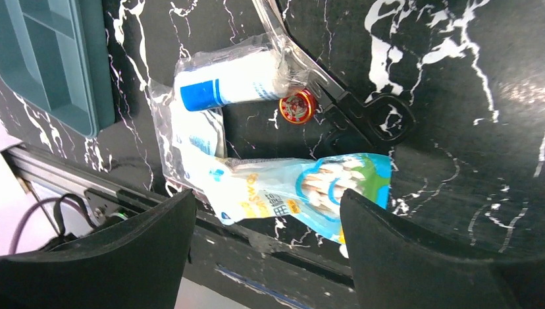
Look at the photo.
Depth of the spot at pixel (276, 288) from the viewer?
about 13.1 inches
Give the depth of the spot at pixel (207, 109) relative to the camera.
about 8.2 inches
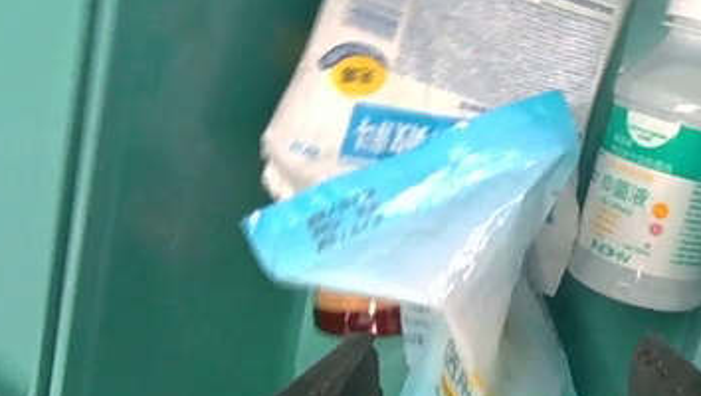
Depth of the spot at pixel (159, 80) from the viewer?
about 9.4 inches
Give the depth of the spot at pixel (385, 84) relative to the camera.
about 10.4 inches
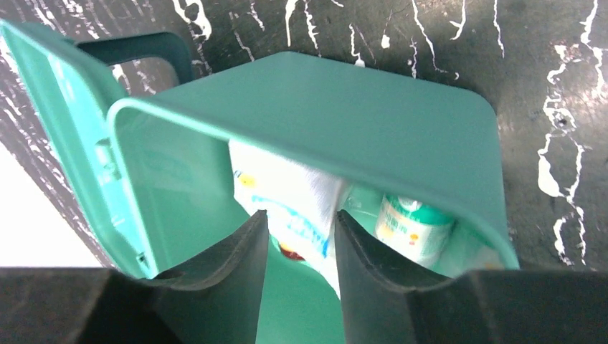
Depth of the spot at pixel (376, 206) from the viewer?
about 9.3 inches
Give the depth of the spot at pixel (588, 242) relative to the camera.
about 7.2 inches
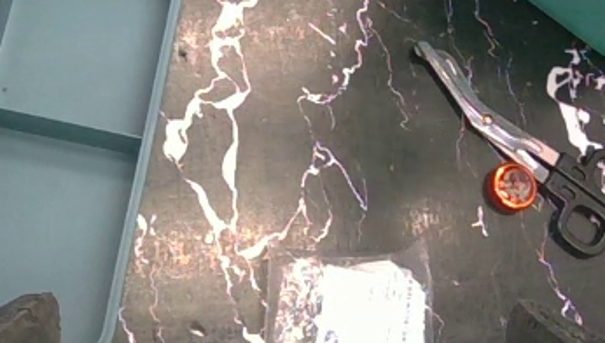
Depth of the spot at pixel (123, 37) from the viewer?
about 14.5 inches
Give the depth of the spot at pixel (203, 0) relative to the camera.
about 15.3 inches
